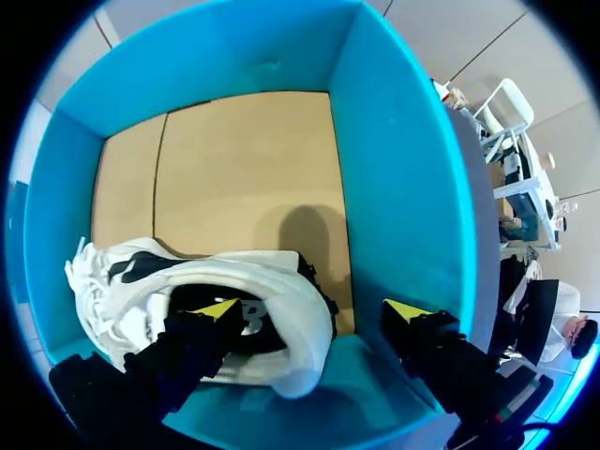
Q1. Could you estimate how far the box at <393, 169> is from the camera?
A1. Around 10.6 centimeters

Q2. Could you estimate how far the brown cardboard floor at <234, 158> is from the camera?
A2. Around 18.3 centimeters

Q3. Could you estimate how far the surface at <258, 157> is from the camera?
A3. Around 18.6 centimeters

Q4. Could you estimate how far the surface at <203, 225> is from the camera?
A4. Around 17.4 centimeters

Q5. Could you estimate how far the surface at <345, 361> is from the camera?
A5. Around 13.6 centimeters

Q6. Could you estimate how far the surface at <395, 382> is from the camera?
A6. Around 9.5 centimeters

